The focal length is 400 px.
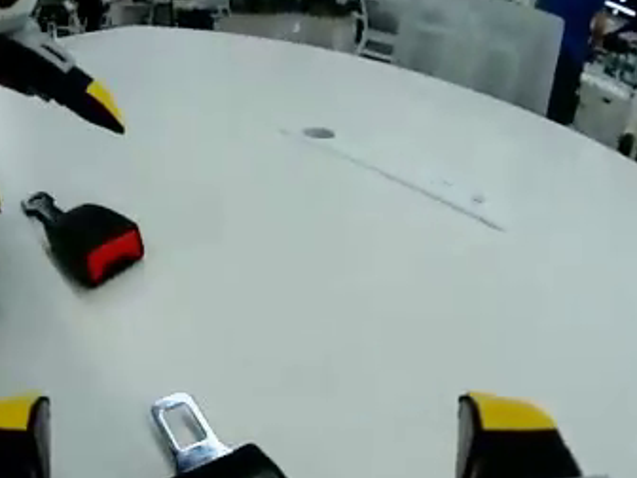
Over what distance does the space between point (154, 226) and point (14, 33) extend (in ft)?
0.639

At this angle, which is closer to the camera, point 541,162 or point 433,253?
point 433,253

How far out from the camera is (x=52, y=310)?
0.212 metres

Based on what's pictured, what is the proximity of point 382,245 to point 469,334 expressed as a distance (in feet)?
0.343

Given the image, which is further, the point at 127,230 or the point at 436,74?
the point at 436,74

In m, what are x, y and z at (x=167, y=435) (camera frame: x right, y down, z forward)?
(-0.067, 0.094, 0.164)

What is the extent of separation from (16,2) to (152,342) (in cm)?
24.9

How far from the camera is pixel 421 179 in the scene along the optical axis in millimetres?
434

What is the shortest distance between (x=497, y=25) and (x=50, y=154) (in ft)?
3.191

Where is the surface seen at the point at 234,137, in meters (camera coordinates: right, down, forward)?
(-0.100, -0.124, 0.471)

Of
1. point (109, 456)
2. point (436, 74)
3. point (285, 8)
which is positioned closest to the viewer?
point (109, 456)

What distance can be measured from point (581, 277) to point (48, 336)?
0.437m

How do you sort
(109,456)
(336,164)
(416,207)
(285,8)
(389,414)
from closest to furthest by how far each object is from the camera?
(109,456) → (389,414) → (416,207) → (336,164) → (285,8)

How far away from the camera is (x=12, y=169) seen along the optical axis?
0.347 meters

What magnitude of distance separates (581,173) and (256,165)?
0.542m

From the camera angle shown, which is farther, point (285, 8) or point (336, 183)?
point (285, 8)

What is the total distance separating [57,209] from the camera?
0.931 feet

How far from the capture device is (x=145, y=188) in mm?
346

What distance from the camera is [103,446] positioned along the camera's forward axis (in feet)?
0.501

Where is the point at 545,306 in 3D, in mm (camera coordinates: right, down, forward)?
(187, 54, 288)

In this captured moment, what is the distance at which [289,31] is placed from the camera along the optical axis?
16.159ft

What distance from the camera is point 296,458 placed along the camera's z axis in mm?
171

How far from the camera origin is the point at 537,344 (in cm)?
25.3
